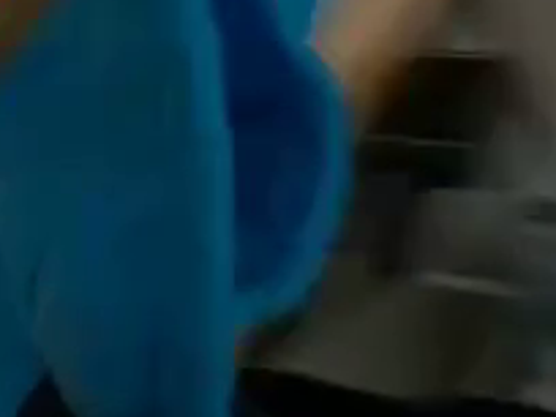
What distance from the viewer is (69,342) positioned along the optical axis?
3.59 inches

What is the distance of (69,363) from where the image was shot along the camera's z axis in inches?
3.51

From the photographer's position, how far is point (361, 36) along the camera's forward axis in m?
0.387

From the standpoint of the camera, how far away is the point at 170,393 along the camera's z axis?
0.082 meters
